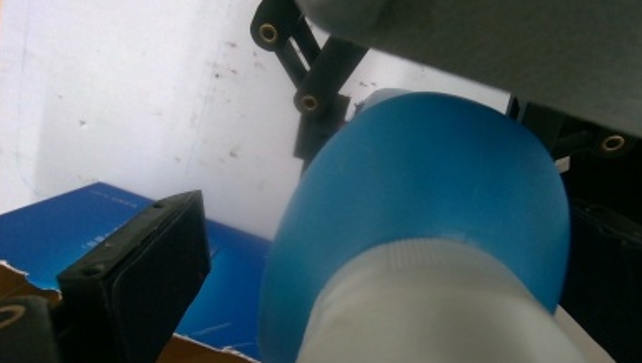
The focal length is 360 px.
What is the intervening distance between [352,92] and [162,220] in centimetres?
28.0

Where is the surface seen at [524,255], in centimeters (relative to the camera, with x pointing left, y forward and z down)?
(-3.5, 6.0, 1.3)

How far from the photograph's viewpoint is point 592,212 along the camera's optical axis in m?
0.073

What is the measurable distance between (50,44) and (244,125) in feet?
0.653

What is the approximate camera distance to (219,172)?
1.218 feet

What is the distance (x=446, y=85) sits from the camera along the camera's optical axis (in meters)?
0.330

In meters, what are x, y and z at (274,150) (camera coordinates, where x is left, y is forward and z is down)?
(0.046, 0.360, -0.031)

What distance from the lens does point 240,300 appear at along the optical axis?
27.7 centimetres

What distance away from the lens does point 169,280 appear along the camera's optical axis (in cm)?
8.2

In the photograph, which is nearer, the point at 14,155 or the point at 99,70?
the point at 99,70

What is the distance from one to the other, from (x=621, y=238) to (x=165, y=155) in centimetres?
37.5

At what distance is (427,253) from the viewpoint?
6.1 cm

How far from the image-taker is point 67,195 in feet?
1.106

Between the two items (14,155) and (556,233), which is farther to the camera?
(14,155)

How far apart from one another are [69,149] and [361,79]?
12.03 inches

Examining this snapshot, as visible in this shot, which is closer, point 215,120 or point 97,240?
point 97,240

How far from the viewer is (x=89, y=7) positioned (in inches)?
13.41
